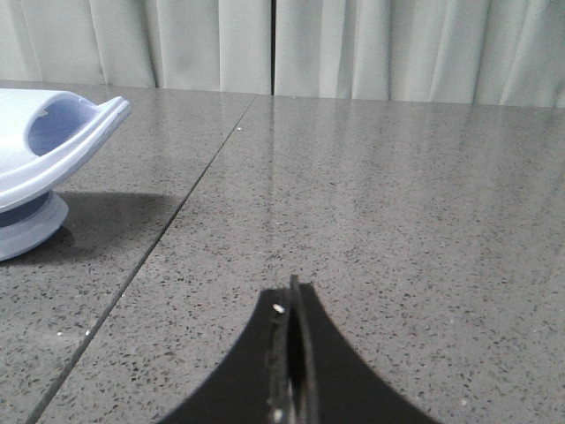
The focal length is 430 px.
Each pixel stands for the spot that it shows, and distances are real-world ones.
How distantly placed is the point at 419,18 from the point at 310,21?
0.542 ft

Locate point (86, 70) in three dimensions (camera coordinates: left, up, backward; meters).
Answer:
(0.330, 0.225, -0.751)

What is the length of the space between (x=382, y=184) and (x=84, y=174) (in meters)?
0.28

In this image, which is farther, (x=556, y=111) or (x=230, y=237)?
(x=556, y=111)

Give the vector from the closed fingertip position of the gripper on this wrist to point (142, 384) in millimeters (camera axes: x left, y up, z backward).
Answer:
(65, -50, -81)

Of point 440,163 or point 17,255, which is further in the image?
point 440,163

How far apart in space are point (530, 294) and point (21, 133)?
316 mm

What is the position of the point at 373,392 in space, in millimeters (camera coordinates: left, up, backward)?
(-15, -30, -68)

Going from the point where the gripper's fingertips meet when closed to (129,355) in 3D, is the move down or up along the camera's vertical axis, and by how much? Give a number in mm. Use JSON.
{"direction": "down", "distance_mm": 42}

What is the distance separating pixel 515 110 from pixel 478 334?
21.86 inches

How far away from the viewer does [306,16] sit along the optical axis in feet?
2.22

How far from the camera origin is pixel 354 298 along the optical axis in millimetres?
255

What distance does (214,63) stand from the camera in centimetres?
73.4

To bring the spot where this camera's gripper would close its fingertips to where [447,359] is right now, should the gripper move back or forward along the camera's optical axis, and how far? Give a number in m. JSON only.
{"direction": "forward", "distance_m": 0.098}

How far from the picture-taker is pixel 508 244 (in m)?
0.32

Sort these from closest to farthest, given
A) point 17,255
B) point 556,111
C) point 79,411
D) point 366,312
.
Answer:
point 79,411 < point 366,312 < point 17,255 < point 556,111

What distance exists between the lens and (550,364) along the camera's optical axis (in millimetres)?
213

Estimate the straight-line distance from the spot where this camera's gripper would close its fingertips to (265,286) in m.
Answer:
0.15

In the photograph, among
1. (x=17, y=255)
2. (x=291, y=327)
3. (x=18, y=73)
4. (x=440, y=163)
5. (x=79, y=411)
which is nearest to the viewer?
(x=291, y=327)

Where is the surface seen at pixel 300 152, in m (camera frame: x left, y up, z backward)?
(-0.023, 0.055, -0.481)

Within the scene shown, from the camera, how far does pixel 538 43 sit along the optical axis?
0.66 m

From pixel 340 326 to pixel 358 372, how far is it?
0.17 metres

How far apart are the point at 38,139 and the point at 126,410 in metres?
0.18

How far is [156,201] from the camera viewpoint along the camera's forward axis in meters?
0.36

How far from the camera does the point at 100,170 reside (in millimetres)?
418

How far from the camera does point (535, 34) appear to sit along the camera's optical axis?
652 mm

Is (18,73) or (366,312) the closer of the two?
(366,312)
